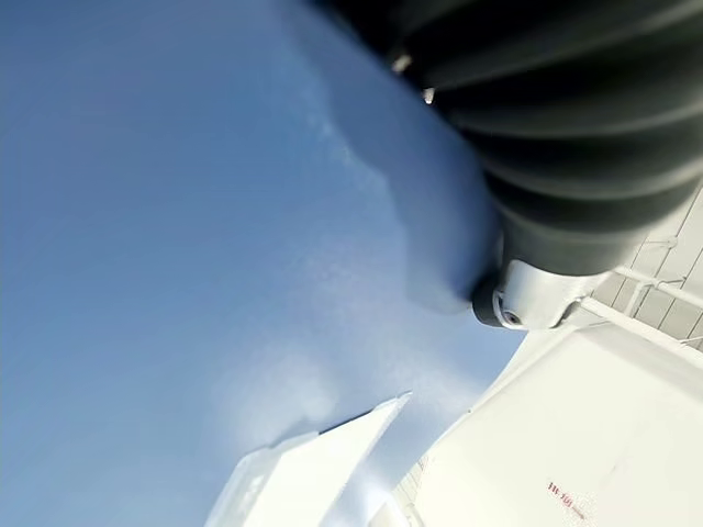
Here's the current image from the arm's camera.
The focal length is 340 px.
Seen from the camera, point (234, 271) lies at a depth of 2.5 inches.
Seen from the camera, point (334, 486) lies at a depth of 5.2 inches.
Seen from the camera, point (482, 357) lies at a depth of 5.4 inches.
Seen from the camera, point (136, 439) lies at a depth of 2.8 inches.
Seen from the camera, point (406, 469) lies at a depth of 6.3 inches.
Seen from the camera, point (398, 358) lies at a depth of 4.3 inches.
